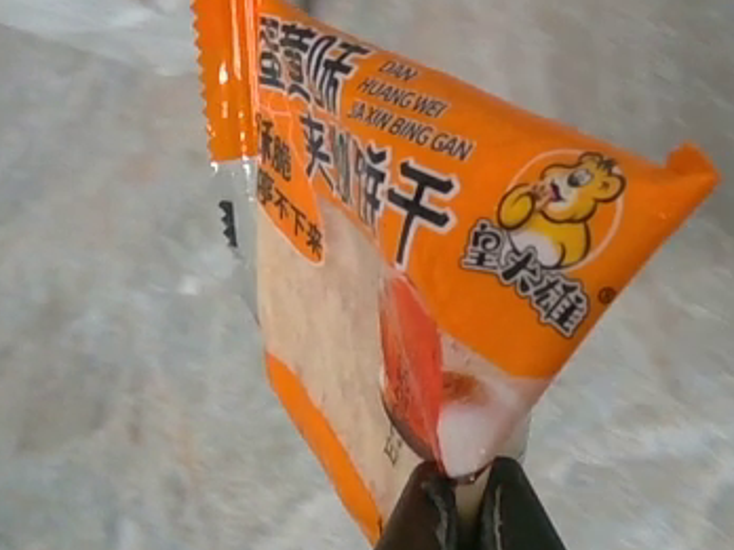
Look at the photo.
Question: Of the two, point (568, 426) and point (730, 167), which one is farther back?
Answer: Point (568, 426)

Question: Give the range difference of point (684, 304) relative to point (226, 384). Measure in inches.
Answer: -5.5 in

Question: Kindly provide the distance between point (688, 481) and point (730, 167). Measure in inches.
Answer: 2.9 in

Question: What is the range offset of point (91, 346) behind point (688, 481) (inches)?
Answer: 9.2 in

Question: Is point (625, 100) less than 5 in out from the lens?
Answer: No

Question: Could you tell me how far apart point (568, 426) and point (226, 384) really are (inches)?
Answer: 6.3 in

